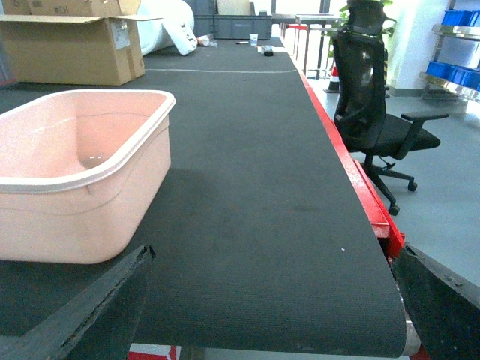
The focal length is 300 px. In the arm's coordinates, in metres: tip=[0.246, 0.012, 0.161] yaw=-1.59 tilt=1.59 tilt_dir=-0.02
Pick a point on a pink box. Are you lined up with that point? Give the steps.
Pink box: pixel (79, 176)
Spot straight below the gripper: below the picture
Error right in the picture ~ -0.168 m
Error up in the picture ~ 0.174 m
Picture right, in the arm's axes = (cos(yaw), sin(yaw)) = (cos(-1.59), sin(-1.59)) = (-0.019, -1.000)
Picture up, in the arm's axes = (-sin(yaw), cos(yaw)) = (1.000, -0.019)
Move = error right * picture right + error up * picture up = -0.168 * (-0.019, -1.000) + 0.174 * (1.000, -0.019) = (0.177, 0.165) m
New position = tip + move = (0.246, 0.012) + (0.177, 0.165) = (0.423, 0.177) m
Length of the move = sqrt(0.177**2 + 0.165**2) = 0.242 m
Lined up (within 0.02 m)? 0.242 >= 0.02, so no
